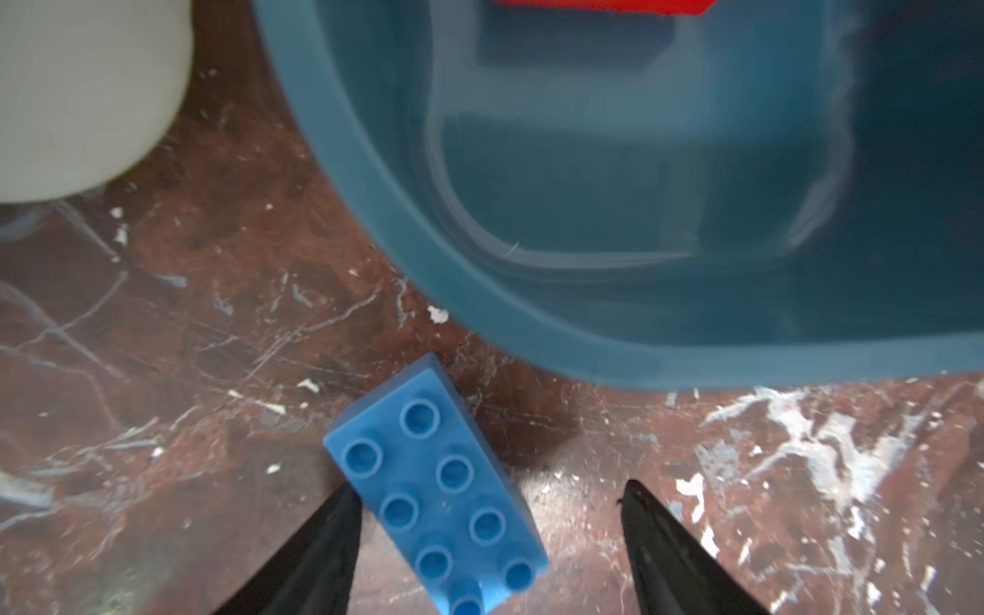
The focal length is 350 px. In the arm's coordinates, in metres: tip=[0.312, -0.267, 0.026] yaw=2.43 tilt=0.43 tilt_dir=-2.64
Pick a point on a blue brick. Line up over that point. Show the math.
Blue brick: pixel (408, 447)
Where the gripper would land: (487, 505)
Error right in the picture ≈ -0.021 m
Error up in the picture ≈ 0.019 m
Picture right, in the arm's axes = (cos(yaw), sin(yaw)) = (cos(2.43), sin(2.43)) = (-0.757, 0.653)
Picture up, in the arm's axes = (-sin(yaw), cos(yaw)) = (-0.653, -0.757)
Move = error right · picture right + error up · picture up = -0.021 · (-0.757, 0.653) + 0.019 · (-0.653, -0.757) = (0.003, -0.028) m
Target = tip + move = (0.312, -0.267) + (0.003, -0.028) = (0.315, -0.295) m
Length of the move = √(0.003² + (-0.028)²) = 0.028 m
Already lined up (within 0.02 m)? 0.028 ≥ 0.02, so no
